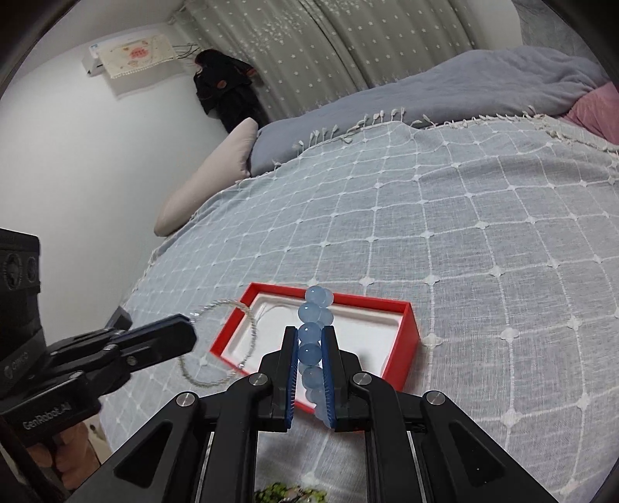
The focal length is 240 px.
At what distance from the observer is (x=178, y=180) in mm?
1584

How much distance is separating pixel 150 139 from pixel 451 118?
1.923 metres

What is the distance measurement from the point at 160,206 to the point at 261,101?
4.827ft

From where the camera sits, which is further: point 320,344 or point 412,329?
point 412,329

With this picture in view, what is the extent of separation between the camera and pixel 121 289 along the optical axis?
1.181 m

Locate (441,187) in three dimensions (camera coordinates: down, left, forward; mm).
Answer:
(-127, -195, 301)

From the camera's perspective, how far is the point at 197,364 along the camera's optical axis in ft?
1.001

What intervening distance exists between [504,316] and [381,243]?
175 mm

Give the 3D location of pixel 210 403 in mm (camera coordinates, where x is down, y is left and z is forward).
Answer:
(45, 35, 69)

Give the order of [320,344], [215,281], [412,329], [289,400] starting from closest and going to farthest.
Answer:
1. [289,400]
2. [320,344]
3. [412,329]
4. [215,281]

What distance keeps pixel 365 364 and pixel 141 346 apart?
144mm

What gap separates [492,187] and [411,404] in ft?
1.078

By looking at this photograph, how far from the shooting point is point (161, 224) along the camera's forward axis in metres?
0.929

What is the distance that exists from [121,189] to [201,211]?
987 mm

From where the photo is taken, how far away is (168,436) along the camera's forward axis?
2.01 inches

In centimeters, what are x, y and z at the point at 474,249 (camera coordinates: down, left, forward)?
(-2.5, -17.7, 21.2)

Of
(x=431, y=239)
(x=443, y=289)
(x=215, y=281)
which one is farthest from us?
(x=215, y=281)

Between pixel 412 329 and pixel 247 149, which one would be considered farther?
pixel 247 149

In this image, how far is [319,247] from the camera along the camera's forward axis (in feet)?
1.129

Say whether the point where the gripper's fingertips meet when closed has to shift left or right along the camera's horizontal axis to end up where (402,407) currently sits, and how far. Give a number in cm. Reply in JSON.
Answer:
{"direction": "right", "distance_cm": 3.0}

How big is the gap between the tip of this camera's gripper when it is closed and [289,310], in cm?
10.8

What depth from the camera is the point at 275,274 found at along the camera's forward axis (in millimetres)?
354

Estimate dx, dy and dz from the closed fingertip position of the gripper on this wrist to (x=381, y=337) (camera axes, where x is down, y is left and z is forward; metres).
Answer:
(0.011, -0.051, 0.036)

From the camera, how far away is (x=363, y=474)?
0.424 ft

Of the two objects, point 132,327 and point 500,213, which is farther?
point 132,327

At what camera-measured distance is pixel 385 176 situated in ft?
1.315

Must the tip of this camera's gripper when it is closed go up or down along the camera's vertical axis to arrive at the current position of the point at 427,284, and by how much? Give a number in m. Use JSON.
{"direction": "up", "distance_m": 0.025}
